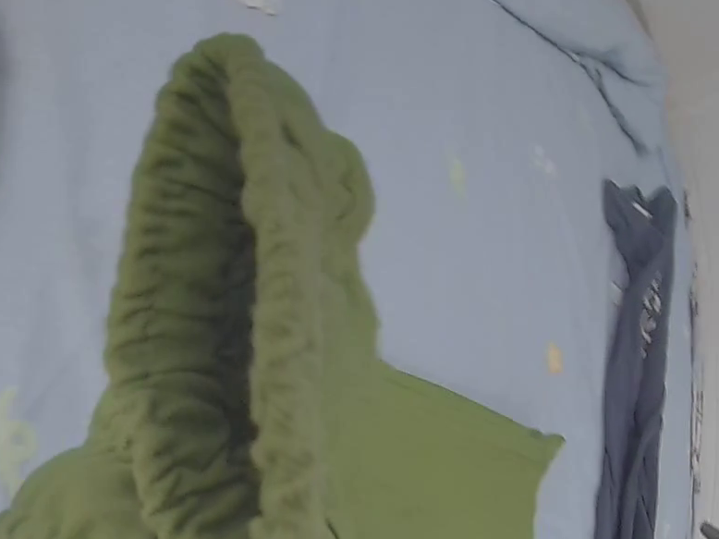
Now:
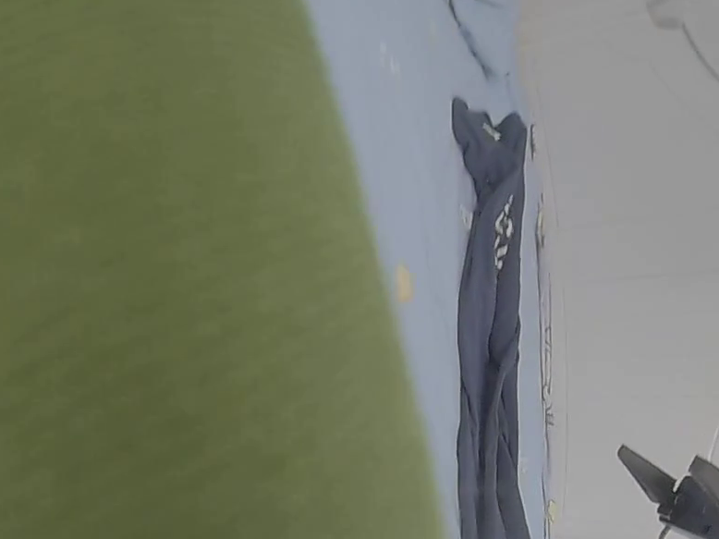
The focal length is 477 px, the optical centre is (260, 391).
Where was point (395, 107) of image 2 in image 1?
[550, 203]
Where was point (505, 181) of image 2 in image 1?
[654, 258]
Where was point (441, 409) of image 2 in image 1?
[583, 469]
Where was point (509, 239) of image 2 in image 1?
[657, 314]
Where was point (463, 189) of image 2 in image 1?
[613, 268]
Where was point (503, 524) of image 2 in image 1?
out of view
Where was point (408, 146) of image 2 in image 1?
[561, 236]
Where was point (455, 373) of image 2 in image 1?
[598, 437]
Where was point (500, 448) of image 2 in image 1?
[638, 510]
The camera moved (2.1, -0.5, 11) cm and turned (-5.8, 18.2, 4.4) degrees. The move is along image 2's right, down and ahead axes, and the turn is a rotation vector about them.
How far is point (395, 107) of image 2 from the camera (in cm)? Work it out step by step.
Match in image 1: (550, 203)
Lens distortion: too large to triangulate
Depth by eye ~ 43.4 cm
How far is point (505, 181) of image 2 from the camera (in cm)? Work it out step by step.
Match in image 1: (654, 258)
Lens distortion: too large to triangulate
Depth by eye ~ 57.4 cm
